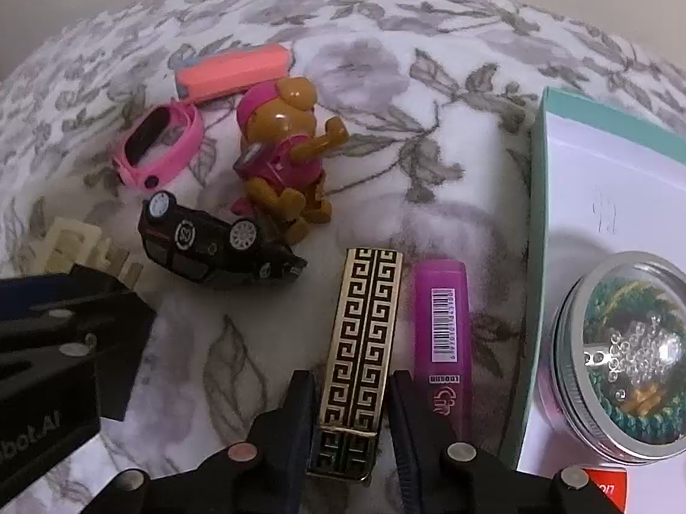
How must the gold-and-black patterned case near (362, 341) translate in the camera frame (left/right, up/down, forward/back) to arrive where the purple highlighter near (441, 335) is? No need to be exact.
Right 0.03 m, then up 0.00 m, then back 0.00 m
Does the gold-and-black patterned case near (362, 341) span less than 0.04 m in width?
Yes
